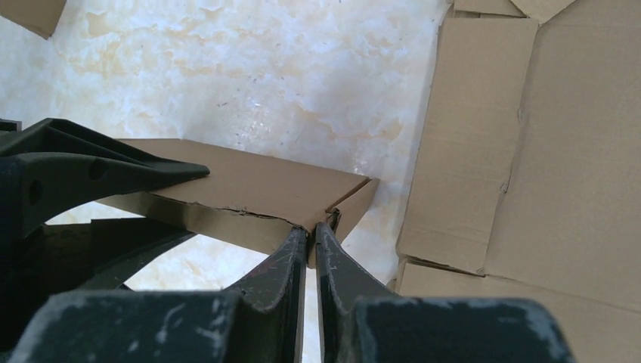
(1) Horizontally speaking, would a leftward step take the gripper away from the plain brown corrugated paper box @ <524, 207>?
Solution: Yes.
(2) To avoid the cardboard @ <263, 194>, does the gripper go right or left?
Solution: Right.
